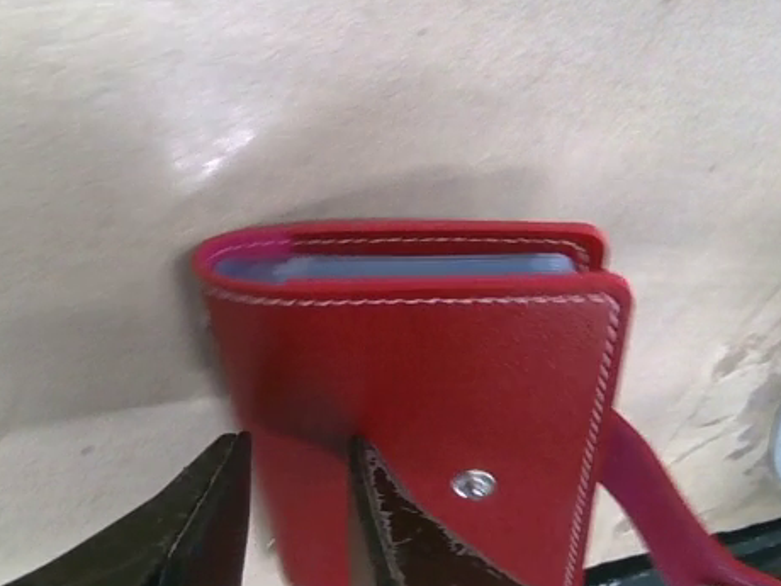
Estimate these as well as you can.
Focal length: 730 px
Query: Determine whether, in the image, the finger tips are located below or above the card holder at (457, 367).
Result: The finger tips appear below the card holder at (457, 367) in the image.
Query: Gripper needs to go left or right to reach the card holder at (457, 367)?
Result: My answer: right.
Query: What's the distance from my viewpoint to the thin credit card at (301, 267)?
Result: I'd say 141 millimeters.
